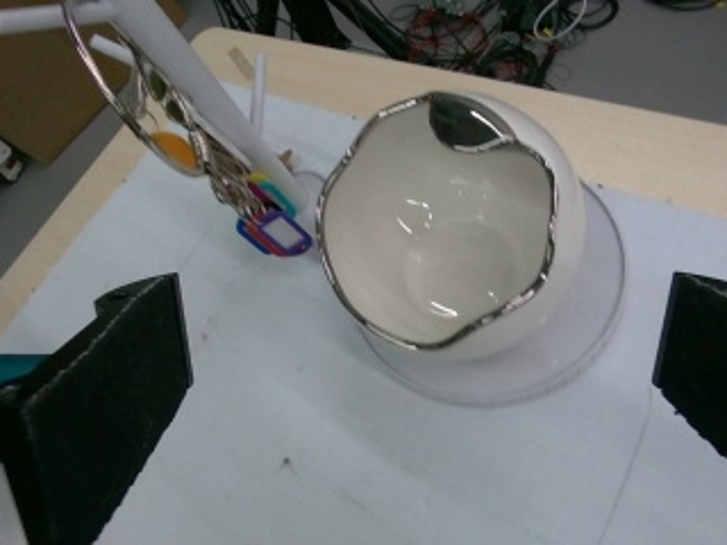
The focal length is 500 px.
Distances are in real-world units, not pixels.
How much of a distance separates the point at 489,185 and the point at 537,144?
6.8cm

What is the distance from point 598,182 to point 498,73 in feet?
3.200

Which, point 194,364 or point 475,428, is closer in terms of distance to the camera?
point 475,428

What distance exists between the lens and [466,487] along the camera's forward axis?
26.3 cm

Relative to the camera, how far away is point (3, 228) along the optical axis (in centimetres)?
158.6

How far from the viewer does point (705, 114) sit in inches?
38.95

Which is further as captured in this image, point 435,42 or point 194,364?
point 435,42

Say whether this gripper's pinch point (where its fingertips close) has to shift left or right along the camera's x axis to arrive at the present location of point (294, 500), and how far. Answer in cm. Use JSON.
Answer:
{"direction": "left", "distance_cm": 5.0}

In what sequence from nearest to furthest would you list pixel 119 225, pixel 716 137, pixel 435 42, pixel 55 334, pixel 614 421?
pixel 614 421
pixel 716 137
pixel 55 334
pixel 119 225
pixel 435 42

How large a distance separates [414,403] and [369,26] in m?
1.202

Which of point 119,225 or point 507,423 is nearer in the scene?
point 507,423

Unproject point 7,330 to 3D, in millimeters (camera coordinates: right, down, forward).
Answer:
(-313, 51, 435)

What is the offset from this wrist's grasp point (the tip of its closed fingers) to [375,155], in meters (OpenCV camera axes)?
(-0.003, -0.071, 0.159)

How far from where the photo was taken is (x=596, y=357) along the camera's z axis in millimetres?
269

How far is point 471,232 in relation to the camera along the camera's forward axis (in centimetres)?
29.9

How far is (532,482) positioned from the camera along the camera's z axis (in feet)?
0.832

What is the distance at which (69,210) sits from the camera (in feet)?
1.652

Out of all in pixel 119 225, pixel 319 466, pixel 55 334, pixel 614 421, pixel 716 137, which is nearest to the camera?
pixel 614 421

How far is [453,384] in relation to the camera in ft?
0.904

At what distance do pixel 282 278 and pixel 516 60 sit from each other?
1067mm

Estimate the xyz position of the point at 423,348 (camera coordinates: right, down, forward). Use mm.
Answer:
(28, 35, 229)

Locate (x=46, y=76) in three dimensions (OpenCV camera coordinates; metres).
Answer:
(-0.984, -0.611, 1.530)

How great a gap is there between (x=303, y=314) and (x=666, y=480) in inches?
8.96

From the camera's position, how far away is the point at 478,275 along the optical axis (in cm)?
29.1

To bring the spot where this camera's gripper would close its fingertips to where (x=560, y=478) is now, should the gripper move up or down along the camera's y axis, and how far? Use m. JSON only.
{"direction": "down", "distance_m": 0.099}

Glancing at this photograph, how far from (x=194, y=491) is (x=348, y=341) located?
13.6 cm

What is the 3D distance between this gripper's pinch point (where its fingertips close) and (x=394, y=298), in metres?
0.180
